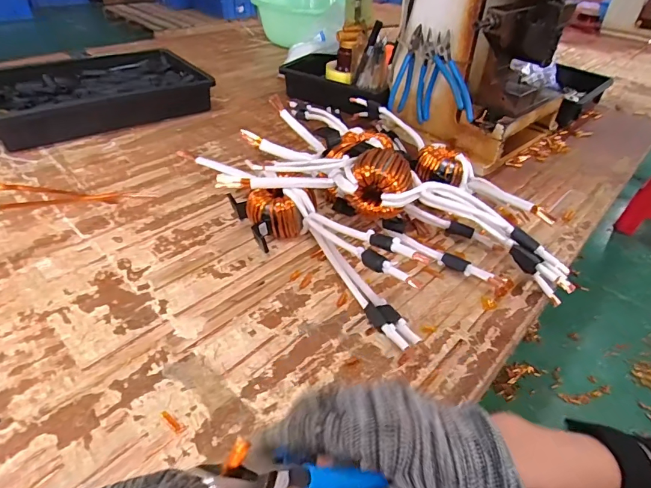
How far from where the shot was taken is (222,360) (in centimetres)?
40.1

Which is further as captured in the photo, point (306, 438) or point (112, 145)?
point (112, 145)

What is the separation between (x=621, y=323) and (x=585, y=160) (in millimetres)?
835

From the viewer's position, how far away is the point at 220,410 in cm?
36.0

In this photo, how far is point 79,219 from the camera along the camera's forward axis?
0.561 meters

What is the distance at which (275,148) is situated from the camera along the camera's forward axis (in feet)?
1.803

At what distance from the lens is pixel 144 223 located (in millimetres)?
561

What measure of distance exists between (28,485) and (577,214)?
70.4 cm

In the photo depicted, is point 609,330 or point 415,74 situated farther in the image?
point 609,330

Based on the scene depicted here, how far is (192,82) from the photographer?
0.827 meters

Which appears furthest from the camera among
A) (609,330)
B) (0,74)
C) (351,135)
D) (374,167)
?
(609,330)

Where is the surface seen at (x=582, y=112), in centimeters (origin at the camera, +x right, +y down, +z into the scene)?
(59.8, -30.7, 91.8)

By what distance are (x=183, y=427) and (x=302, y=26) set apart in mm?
1078

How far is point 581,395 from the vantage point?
1144 mm

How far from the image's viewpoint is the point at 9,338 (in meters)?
0.416

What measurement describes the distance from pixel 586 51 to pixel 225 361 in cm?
160.1

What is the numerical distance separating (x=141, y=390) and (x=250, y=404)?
0.096 metres

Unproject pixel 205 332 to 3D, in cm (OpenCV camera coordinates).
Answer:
(-12.0, 8.9, 42.8)

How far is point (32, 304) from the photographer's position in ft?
1.476

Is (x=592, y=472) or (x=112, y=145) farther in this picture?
(x=112, y=145)

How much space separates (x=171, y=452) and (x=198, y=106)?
0.672 metres

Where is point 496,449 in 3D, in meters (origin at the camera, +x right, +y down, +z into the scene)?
(0.090, 0.108, 0.211)

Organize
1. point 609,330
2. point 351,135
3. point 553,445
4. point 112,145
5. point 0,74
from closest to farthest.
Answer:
1. point 553,445
2. point 351,135
3. point 112,145
4. point 0,74
5. point 609,330
